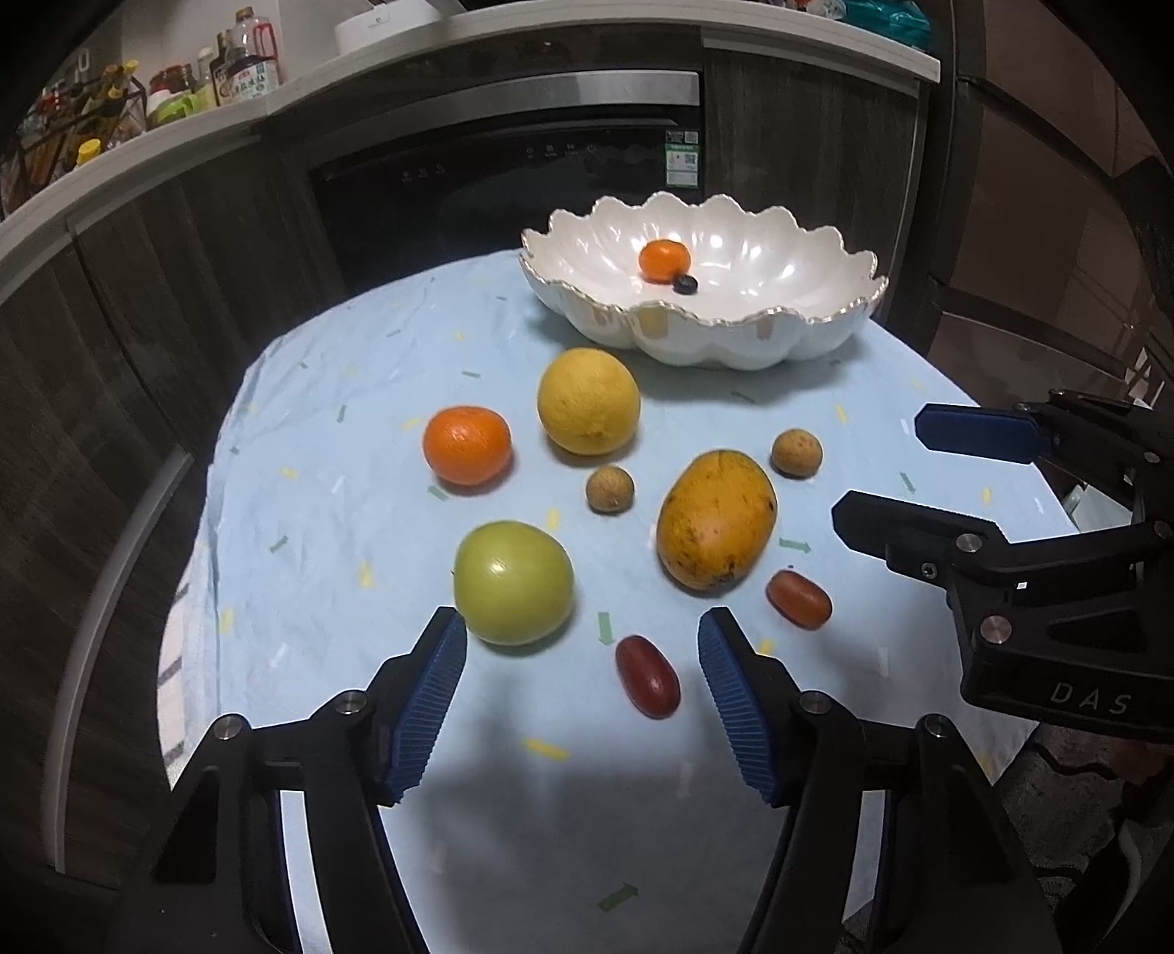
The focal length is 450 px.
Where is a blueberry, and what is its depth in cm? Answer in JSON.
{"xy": [686, 285], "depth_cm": 34.2}
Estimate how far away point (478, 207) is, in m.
0.545
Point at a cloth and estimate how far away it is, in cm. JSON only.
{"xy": [352, 456], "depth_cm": 26.0}
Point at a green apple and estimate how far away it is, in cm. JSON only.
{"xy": [513, 583], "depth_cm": 15.1}
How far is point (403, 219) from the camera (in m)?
0.556
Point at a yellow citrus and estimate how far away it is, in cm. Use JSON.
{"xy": [588, 400], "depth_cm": 21.2}
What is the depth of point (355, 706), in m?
0.071
